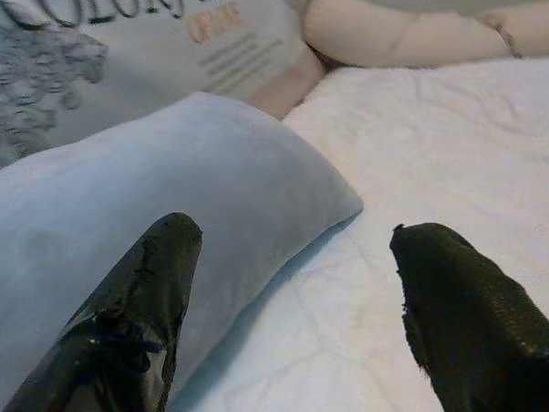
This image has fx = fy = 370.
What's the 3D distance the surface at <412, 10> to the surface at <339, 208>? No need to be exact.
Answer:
29 in.
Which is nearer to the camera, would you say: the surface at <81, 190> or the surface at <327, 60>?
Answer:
The surface at <81, 190>.
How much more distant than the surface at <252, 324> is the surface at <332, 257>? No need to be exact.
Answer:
2 in.
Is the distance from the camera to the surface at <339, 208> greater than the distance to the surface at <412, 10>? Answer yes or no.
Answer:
No.
